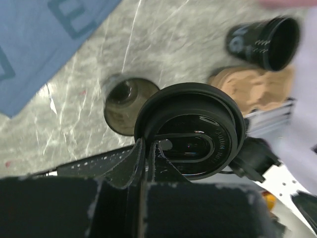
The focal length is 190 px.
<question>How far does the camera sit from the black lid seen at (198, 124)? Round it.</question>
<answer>Somewhere near 14 centimetres.</answer>
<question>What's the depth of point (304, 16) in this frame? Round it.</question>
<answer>Approximately 48 centimetres.</answer>
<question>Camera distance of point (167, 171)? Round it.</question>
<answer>8 centimetres or so.</answer>
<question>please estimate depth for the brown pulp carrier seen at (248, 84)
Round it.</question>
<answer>Roughly 41 centimetres.</answer>
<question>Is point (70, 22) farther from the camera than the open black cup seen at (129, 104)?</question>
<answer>nope</answer>
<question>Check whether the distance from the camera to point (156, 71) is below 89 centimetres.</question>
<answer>yep</answer>
